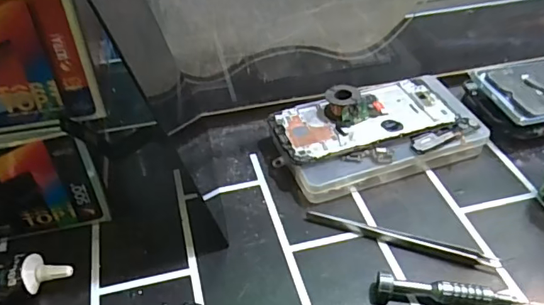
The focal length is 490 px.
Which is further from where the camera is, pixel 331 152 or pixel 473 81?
pixel 473 81

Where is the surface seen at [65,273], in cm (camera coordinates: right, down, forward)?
(-14.4, 8.4, 33.3)

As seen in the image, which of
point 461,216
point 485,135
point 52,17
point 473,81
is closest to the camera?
point 52,17

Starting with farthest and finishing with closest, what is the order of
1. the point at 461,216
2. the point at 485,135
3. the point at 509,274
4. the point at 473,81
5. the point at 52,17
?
the point at 473,81 → the point at 485,135 → the point at 461,216 → the point at 509,274 → the point at 52,17

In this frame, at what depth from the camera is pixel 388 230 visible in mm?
375

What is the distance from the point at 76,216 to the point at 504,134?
14.86 inches

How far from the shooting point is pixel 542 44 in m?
0.524

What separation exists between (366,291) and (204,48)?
24.4 centimetres

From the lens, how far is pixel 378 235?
14.62 inches

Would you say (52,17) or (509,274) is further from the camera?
(509,274)

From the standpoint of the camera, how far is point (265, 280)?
0.347 m

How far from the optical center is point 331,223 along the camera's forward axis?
0.382 metres

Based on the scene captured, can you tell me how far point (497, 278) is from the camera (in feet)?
1.134

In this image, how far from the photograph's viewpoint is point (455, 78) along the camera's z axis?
49.4 cm

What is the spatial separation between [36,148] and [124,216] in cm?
9.1

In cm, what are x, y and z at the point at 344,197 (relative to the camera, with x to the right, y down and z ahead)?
(6.0, 3.8, 40.9)

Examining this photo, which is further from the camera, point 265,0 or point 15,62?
point 265,0

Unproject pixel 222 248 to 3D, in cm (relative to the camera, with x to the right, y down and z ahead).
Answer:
(-3.8, 7.3, 36.8)

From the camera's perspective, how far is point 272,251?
0.365m

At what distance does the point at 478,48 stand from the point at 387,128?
0.555 feet

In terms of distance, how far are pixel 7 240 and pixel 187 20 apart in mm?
229

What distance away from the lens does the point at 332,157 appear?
1.324ft

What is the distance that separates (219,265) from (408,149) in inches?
7.24
